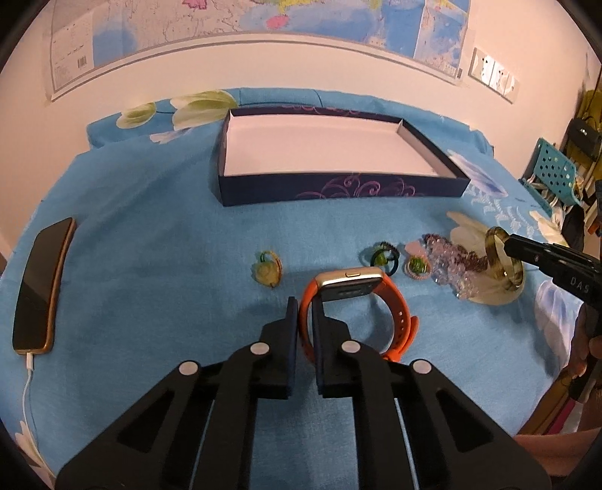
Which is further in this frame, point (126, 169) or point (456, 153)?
point (456, 153)

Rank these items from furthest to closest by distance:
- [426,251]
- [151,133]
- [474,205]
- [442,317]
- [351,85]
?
[351,85], [151,133], [474,205], [426,251], [442,317]

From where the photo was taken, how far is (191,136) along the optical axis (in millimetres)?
282

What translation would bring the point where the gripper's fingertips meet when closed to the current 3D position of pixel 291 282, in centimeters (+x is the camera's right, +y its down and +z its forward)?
(-0.7, -0.9, 2.2)

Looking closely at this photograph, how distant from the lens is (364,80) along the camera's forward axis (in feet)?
1.177

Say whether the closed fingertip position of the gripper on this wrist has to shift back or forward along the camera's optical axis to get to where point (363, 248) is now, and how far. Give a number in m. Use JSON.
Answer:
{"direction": "forward", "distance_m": 0.049}

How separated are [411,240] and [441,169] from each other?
172 mm

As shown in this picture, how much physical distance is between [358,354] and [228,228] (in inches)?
5.56

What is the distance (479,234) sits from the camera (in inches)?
8.34

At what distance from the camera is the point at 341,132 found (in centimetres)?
32.0

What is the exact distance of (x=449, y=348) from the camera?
12.7cm

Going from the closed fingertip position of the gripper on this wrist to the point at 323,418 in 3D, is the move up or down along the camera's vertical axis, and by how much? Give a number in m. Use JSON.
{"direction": "down", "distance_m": 0.060}

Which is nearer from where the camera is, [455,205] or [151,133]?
[455,205]

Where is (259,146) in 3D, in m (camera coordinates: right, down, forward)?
(-0.053, -0.119, 0.265)

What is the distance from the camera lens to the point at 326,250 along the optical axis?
0.174 meters

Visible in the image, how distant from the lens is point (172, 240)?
16.2cm

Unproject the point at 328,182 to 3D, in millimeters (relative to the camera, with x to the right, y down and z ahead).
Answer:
(23, -54, 199)

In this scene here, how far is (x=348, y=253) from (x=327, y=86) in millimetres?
355

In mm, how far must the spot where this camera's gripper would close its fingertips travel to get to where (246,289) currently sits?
40

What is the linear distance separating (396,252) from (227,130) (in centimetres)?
24.2

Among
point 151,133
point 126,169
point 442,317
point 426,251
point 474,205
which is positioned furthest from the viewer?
point 151,133

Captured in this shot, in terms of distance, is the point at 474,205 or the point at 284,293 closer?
the point at 284,293

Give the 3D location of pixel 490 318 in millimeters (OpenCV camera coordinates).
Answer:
(161, 65, 143)

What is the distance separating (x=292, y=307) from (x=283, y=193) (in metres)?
0.116

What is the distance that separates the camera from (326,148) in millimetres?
279

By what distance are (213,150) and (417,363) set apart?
28.5cm

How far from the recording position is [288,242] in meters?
0.175
